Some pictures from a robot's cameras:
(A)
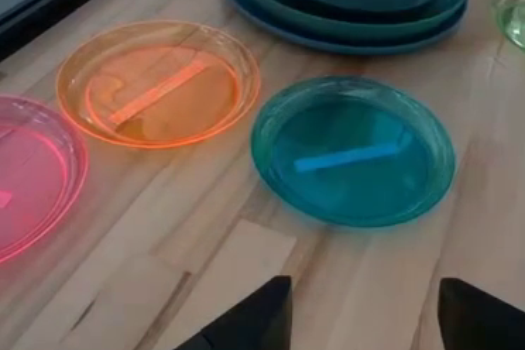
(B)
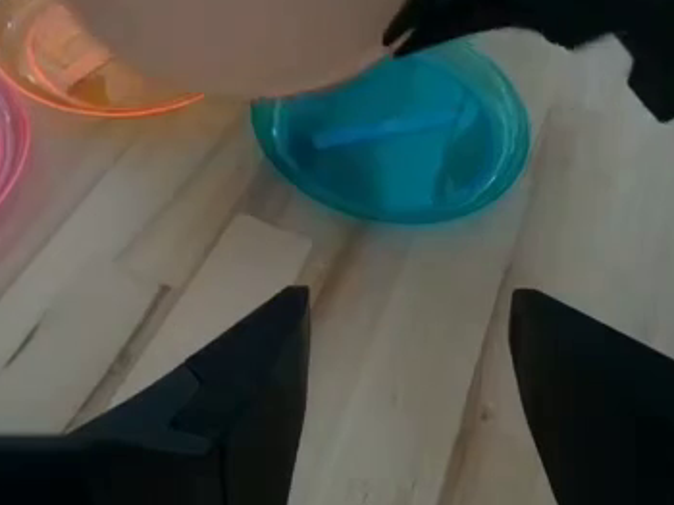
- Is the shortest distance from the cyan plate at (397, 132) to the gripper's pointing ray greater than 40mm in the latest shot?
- No.
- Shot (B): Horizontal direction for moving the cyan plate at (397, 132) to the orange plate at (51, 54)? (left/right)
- Left.
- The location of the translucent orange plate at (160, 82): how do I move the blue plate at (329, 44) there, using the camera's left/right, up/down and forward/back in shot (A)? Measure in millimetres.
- Left 143mm / down 44mm / back 31mm.
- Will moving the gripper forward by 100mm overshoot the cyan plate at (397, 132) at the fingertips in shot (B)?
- No.
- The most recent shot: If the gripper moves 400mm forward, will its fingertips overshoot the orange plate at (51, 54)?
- Yes.
